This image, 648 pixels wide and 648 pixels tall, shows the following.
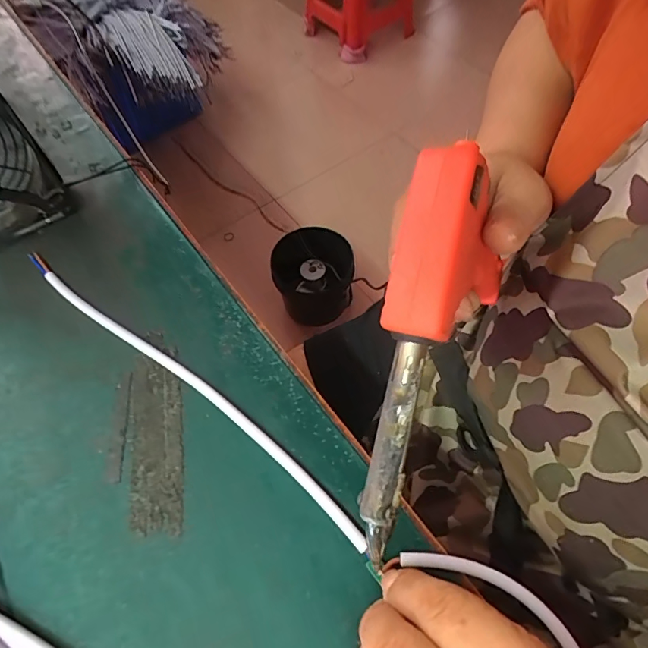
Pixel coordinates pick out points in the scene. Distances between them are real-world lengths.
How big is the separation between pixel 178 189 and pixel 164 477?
1004mm

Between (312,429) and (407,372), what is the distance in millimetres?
82

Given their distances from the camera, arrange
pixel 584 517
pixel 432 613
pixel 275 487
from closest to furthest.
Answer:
pixel 432 613, pixel 275 487, pixel 584 517

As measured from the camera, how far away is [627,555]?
0.799 feet

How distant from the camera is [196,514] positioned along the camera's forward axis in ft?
0.746

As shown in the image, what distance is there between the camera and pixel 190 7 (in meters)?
1.236

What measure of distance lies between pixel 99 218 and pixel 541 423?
0.345 metres

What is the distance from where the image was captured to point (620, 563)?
249 mm

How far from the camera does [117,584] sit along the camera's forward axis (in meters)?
0.212

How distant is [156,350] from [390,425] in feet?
0.525

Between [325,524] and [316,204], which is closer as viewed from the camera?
[325,524]

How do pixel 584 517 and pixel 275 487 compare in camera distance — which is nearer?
pixel 275 487

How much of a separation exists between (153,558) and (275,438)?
82 mm

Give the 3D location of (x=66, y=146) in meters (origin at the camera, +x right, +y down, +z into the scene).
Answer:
(-0.221, -0.153, 0.376)

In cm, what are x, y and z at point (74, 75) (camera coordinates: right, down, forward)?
(-67.7, -67.5, 118.7)

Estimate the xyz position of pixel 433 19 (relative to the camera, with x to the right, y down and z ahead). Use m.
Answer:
(0.582, -1.617, 2.320)

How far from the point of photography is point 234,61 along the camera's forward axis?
5.206 feet

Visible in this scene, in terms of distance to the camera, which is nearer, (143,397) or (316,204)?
(143,397)

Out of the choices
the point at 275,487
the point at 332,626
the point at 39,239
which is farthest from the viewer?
the point at 39,239

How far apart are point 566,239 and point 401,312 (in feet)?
0.425

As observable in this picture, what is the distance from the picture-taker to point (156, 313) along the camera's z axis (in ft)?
0.958

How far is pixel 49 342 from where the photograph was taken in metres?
0.285

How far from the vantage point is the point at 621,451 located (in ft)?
0.761
